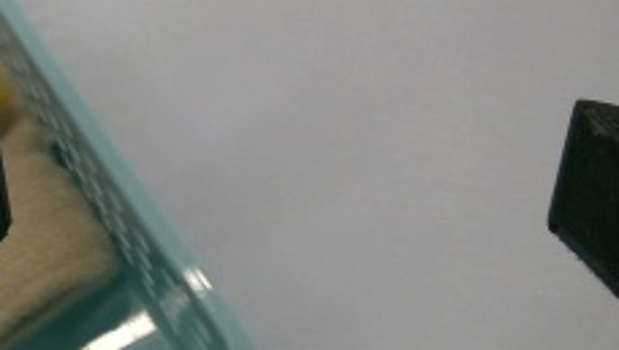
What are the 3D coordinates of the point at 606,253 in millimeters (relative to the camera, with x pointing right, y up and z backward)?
(41, -11, -88)

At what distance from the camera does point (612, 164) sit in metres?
0.085

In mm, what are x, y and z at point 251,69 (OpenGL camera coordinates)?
(-28, 51, -277)

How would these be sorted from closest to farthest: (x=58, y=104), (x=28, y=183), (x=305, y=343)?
1. (x=58, y=104)
2. (x=28, y=183)
3. (x=305, y=343)

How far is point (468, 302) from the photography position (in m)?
0.244

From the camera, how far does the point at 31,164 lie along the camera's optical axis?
7.60 inches

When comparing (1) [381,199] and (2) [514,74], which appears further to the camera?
(2) [514,74]

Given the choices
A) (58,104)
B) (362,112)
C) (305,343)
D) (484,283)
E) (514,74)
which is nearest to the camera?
(58,104)

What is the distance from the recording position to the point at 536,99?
0.966 ft

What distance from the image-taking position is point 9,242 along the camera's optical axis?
0.586ft

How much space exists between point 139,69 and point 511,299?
188 millimetres

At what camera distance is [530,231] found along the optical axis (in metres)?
0.262

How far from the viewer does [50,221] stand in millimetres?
185

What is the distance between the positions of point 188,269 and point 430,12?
21.8 centimetres

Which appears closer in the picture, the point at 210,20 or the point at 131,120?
the point at 131,120

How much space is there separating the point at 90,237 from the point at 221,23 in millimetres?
141

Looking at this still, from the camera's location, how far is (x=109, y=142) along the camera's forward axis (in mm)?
157

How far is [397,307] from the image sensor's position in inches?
9.37

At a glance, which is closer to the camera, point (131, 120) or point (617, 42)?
point (131, 120)

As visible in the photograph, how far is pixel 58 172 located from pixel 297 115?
0.113m

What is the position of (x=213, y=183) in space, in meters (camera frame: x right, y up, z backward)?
(-0.041, -0.003, -0.247)

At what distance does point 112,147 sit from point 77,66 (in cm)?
12.5

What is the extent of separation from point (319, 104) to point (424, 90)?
0.173 feet
